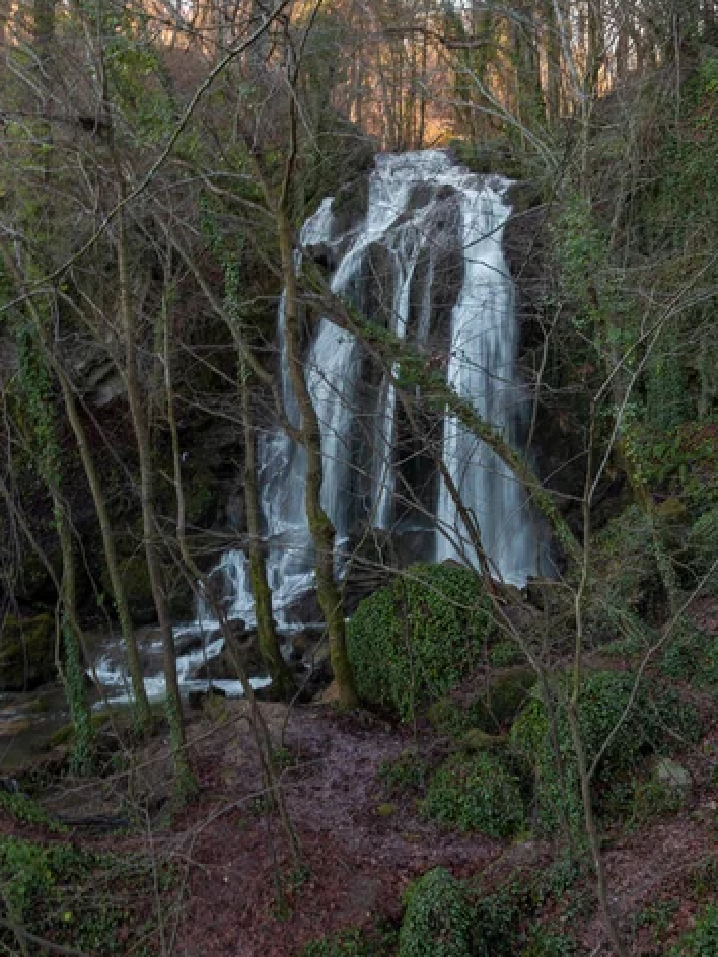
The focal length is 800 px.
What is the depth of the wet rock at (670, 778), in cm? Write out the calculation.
Opposite edges: (655, 764), (691, 788)
True size ≈ 29.9 cm
Size in the image = √((691 − 655)² + (788 − 764)²) = 43 px
Distance = focal length × true size ÷ size in the image = 800 × 29.9 ÷ 43 = 556.3 cm
